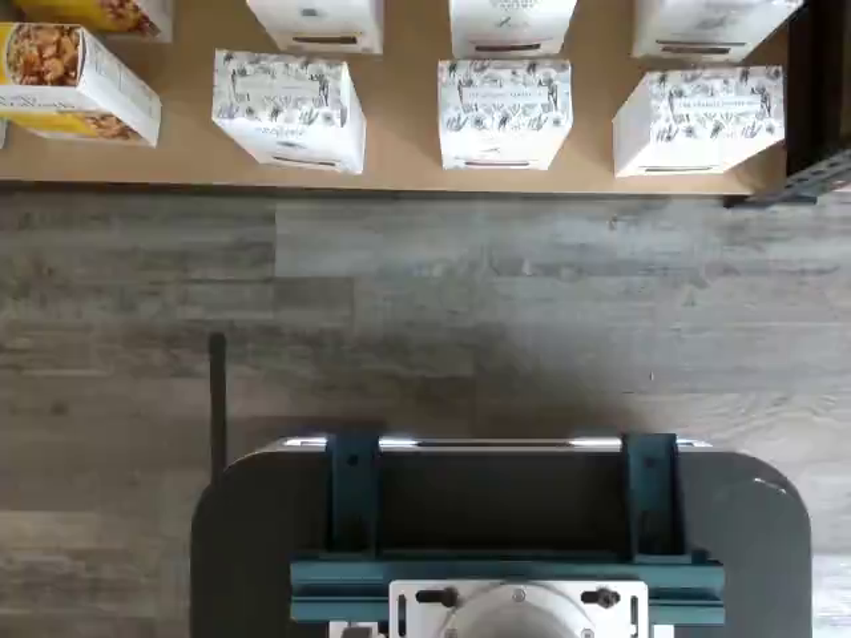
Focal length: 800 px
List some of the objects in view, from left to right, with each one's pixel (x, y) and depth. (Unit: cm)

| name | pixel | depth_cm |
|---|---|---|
| yellow cereal box | [57, 80] | 71.6 |
| white floral box | [282, 109] | 72.9 |
| white floral box | [499, 113] | 72.6 |
| white floral box | [710, 120] | 71.7 |

